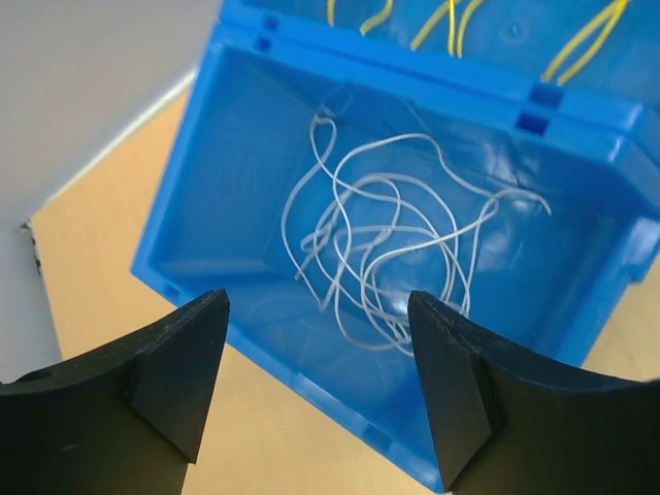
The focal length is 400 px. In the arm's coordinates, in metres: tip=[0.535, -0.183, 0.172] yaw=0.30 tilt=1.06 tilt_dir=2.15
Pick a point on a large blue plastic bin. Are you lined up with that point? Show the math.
Large blue plastic bin: at (553, 275)
Spot straight below the gripper: (414, 297)
Offset right in the image ≈ 0.084 m
Offset up in the image ≈ 0.013 m
Image right, in the arm's axes = (cos(yaw), sin(yaw)) = (cos(0.30), sin(0.30)) = (0.955, 0.296)
Image up, in the arm's axes = (-sin(yaw), cos(yaw)) = (-0.296, 0.955)
Move = offset right * image right + offset up * image up = 0.084 * (0.955, 0.296) + 0.013 * (-0.296, 0.955) = (0.076, 0.037) m
Goal = tip + move = (0.535, -0.183) + (0.076, 0.037) = (0.611, -0.146) m
Length of the move = sqrt(0.076^2 + 0.037^2) = 0.085 m
Lined up (within 0.02 m)? 0.085 >= 0.02, so no
